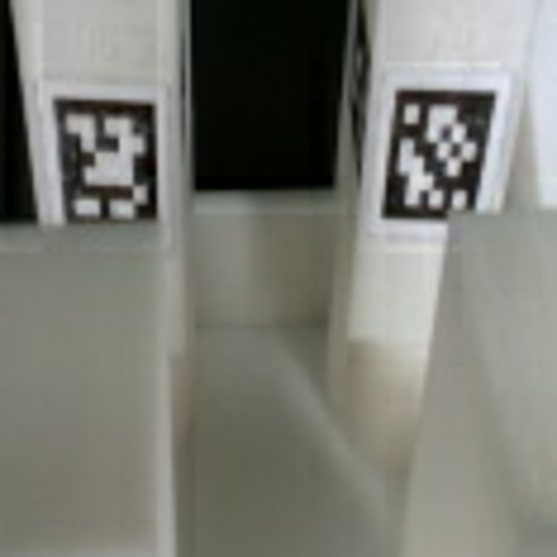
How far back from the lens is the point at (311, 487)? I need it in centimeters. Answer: roughly 17.4cm
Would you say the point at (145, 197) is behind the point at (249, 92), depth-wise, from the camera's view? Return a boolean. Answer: false
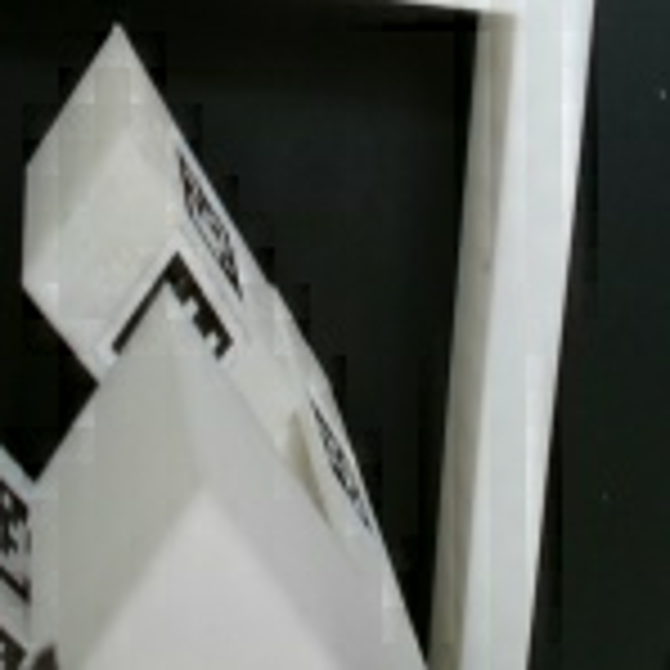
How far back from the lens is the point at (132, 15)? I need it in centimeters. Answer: roughly 19.6cm
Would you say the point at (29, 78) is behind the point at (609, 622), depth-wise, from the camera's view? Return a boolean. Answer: false
